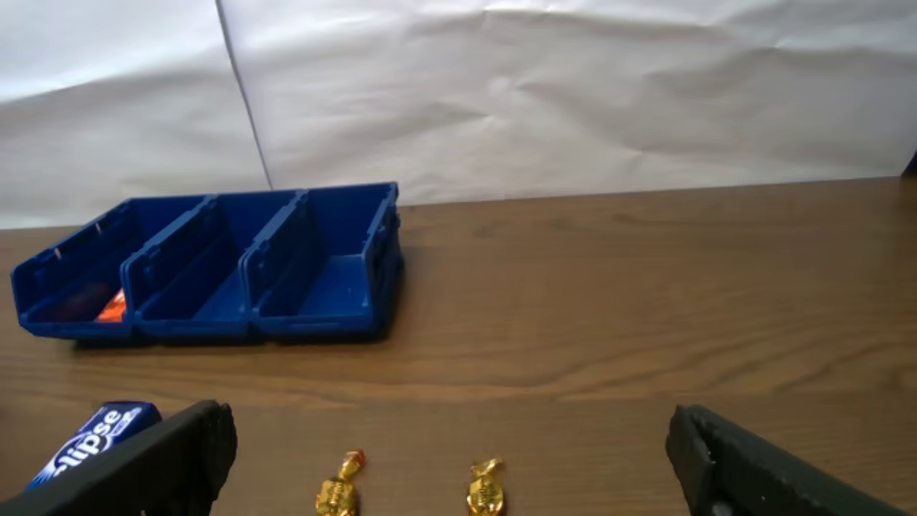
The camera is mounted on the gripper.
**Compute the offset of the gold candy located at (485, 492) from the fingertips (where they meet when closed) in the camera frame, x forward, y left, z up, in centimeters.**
16.0, -1.6, -9.7

